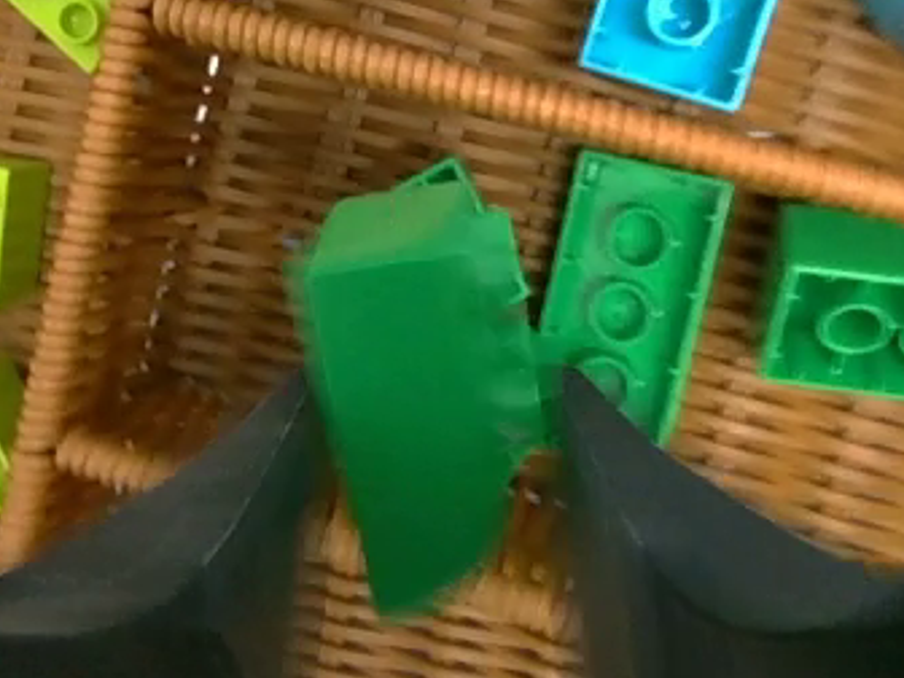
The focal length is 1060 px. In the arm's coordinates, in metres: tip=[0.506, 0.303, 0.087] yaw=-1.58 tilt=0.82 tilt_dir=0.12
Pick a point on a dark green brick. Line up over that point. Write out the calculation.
Dark green brick: at (421, 380)
Going straight down, the gripper lands at: (432, 384)
Gap right in the picture ≈ 0.001 m
Gap up in the picture ≈ 0.005 m
Picture right, in the arm's axes = (cos(yaw), sin(yaw)) = (cos(-1.58), sin(-1.58)) = (-0.009, -1.000)
Picture up, in the arm's axes = (-sin(yaw), cos(yaw)) = (1.000, -0.009)
Move = gap right × picture right + gap up × picture up = 0.001 × (-0.009, -1.000) + 0.005 × (1.000, -0.009) = (0.005, -0.001) m
Target = tip + move = (0.506, 0.303) + (0.005, -0.001) = (0.511, 0.302) m
Length of the move = √(0.005² + (-0.001)²) = 0.005 m
Lined up before the move (within 0.02 m)? 0.005 < 0.02, so yes
